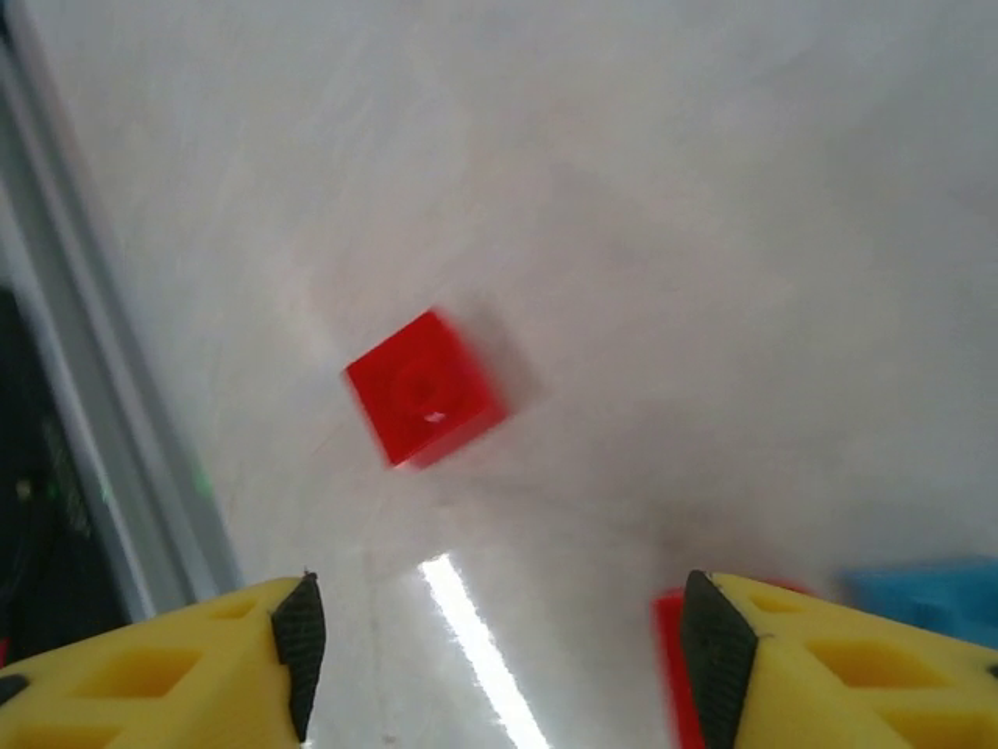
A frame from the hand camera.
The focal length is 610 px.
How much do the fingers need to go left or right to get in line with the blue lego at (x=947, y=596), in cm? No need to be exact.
9 centimetres right
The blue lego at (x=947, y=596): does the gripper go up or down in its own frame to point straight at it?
down
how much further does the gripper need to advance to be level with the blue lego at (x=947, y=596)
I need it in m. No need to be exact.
~0.02 metres
